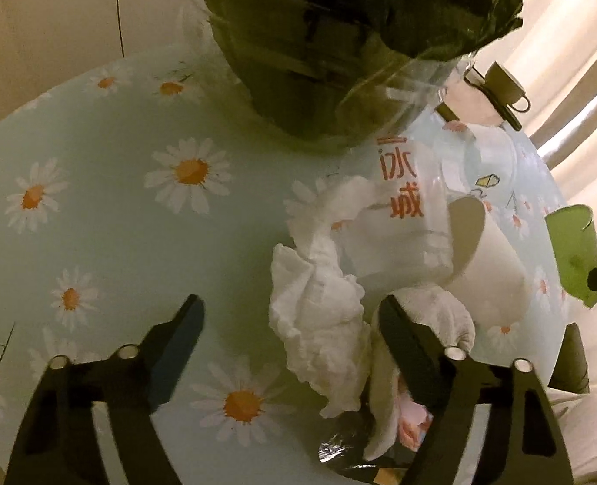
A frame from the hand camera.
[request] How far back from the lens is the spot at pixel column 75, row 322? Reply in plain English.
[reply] Relative to the camera, the spot at pixel column 75, row 322 sits at a depth of 0.109 meters.
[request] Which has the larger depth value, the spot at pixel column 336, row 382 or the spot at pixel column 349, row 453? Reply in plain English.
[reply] Of the spot at pixel column 336, row 382 and the spot at pixel column 349, row 453, the one sitting further away is the spot at pixel column 349, row 453.
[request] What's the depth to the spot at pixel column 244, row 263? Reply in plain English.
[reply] The spot at pixel column 244, row 263 lies at roughly 0.153 meters from the camera.
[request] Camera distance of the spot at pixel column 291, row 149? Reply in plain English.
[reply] Seen from the camera, the spot at pixel column 291, row 149 lies at a depth of 0.195 meters.
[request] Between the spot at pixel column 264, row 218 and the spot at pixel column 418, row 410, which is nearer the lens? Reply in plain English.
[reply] For the spot at pixel column 418, row 410 versus the spot at pixel column 264, row 218, closer to the camera is the spot at pixel column 418, row 410.
